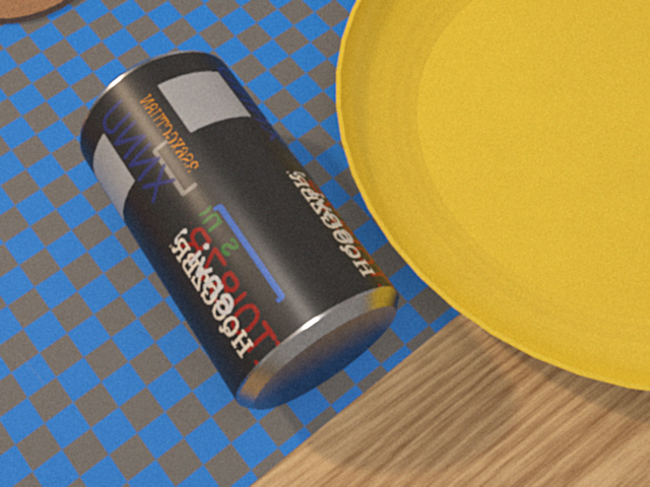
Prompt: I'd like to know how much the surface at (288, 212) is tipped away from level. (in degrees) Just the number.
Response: 22

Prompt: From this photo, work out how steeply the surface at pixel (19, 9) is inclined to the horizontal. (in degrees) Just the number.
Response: 0

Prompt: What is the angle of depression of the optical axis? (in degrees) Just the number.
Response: 66

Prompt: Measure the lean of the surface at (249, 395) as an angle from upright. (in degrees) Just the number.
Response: 13

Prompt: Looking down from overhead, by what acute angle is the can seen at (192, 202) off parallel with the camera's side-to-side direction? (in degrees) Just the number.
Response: 56

